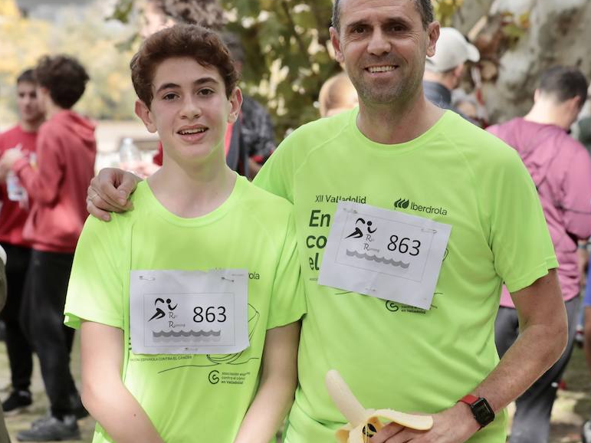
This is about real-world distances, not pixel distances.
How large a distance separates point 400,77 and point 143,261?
2.36ft

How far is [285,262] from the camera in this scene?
3028 mm

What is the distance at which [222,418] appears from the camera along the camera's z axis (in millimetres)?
2929

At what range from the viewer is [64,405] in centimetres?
774

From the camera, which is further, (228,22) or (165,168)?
(228,22)

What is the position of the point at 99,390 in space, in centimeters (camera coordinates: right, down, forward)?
(-44, 38, 289)

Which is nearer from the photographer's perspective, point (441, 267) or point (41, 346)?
point (441, 267)

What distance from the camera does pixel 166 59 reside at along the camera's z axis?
3.02 meters

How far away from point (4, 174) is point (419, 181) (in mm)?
5729

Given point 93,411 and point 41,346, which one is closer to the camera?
point 93,411

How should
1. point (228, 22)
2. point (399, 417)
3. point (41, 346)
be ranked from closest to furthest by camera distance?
point (399, 417) → point (41, 346) → point (228, 22)

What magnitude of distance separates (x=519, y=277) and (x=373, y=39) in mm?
640

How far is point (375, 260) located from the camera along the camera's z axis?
2.99m

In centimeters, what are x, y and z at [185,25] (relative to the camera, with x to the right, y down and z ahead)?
(-26, -46, 307)

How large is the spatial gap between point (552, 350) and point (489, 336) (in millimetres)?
159

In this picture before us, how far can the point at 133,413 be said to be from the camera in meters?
2.87

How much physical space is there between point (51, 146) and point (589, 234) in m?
3.24

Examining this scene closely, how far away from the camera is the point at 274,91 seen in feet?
30.6

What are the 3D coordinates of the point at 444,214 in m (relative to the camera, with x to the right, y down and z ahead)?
(0.34, -0.02, 2.97)

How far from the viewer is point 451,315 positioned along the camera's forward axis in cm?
297

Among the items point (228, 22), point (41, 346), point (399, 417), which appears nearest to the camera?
point (399, 417)

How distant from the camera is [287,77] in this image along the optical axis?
29.9ft

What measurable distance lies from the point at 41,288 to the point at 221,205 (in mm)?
4893
